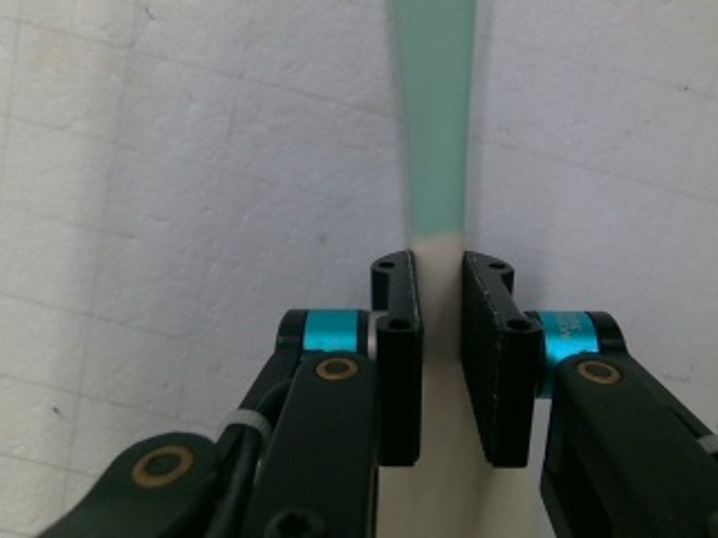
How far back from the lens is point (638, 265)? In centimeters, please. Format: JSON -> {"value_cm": 10.4}
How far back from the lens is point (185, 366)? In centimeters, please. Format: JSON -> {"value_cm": 11.6}
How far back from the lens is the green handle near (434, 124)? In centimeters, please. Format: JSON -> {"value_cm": 10.2}
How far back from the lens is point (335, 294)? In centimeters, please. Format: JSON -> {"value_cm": 11.0}
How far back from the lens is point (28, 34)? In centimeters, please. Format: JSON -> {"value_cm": 10.7}
